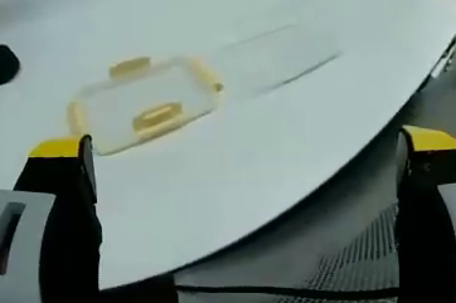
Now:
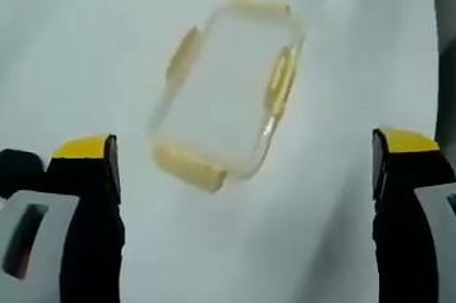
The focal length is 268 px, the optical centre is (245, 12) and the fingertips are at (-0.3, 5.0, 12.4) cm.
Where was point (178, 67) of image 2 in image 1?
[123, 73]
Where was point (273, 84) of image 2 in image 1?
[146, 117]
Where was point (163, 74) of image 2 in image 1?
[108, 70]
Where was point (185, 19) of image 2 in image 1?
[158, 52]
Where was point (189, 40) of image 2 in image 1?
[139, 63]
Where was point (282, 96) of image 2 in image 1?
[153, 129]
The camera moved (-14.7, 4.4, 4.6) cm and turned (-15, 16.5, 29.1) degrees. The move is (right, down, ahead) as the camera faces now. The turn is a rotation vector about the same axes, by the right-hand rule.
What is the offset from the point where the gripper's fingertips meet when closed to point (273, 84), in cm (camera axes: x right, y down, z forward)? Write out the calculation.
In image 1: (146, 117)
Lens distortion: noticeable, but triangulation still works here
With the camera's turn undone = (146, 117) rotated by (15, -16.5, -29.1) degrees = (116, 107)
Parallax in x = 116 - 273 = -157 px
Pixels from centre = 116 - 245 = -129 px
Depth = (focal length * move right - pixels from centre * move ahead) / parallax = (268 * (-14.7) - (-129) * 4.6) / (-157) = (-3939.6 - (-593.4)) / (-157) = -3346.2 / (-157) = 21.3 cm
Right of the camera ~ 2.3 cm
Down from the camera ~ 6.0 cm
Offset = (right, down, depth) - fingertips = (2.3, 6.0, 21.3) - (-0.3, 5.0, 12.4) = (2.6, 1.0, 8.9) cm
If I closed now, would that point be between the fingertips? no
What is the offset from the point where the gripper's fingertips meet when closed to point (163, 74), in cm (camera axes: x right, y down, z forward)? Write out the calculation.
In image 1: (108, 70)
Lens distortion: noticeable, but triangulation still works here
With the camera's turn undone = (108, 70) rotated by (15, -16.5, -29.1) degrees = (45, 93)
Parallax in x = 45 - 163 = -118 px
Pixels from centre = 45 - 245 = -200 px
Depth = (focal length * move right - pixels from centre * move ahead) / parallax = (268 * (-14.7) - (-200) * 4.6) / (-118) = (-3939.6 - (-920)) / (-118) = -3019.6 / (-118) = 25.6 cm
Right of the camera ~ -8.3 cm
Down from the camera ~ 6.3 cm
Offset = (right, down, depth) - fingertips = (-8.3, 6.3, 25.6) - (-0.3, 5.0, 12.4) = (-8.0, 1.3, 13.2) cm
If I closed now, would that point be between the fingertips? no
